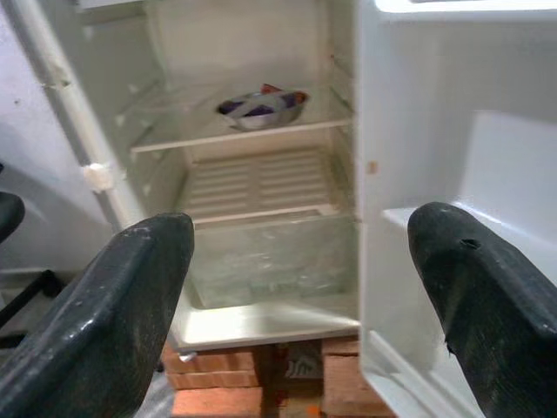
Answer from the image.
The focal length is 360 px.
The depth of the surface at (92, 124) is 0.48 meters.
The range offset of the surface at (426, 153) beyond the surface at (149, 273) is 0.31 meters.
Of the surface at (473, 146) and the surface at (388, 303), the one sitting further away is the surface at (388, 303).
The surface at (457, 242) has a depth from the camera of 0.08 meters.
The camera sees the surface at (157, 203) at a depth of 0.66 meters.
The estimated distance from the surface at (426, 153) to the surface at (157, 203) is 0.48 meters.
